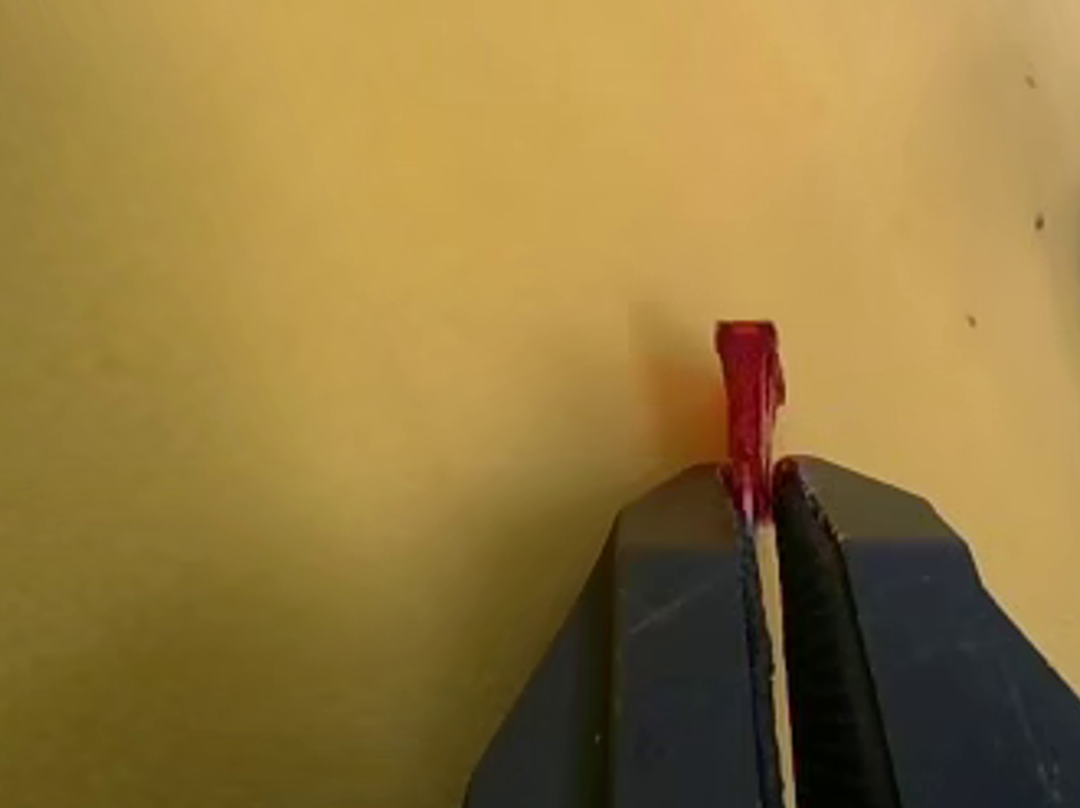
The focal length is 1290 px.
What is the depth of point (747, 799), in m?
0.062
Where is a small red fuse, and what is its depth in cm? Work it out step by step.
Position in the image: (744, 387)
Endpoints: (745, 323), (765, 521)
Size in the image = √((765 − 745)² + (521 − 323)²) = 199 px
True size ≈ 1.6 cm
Depth = focal length × true size / size in the image = 1290 × 1.6 / 199 = 10.4 cm
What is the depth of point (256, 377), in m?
0.077
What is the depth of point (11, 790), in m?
0.062
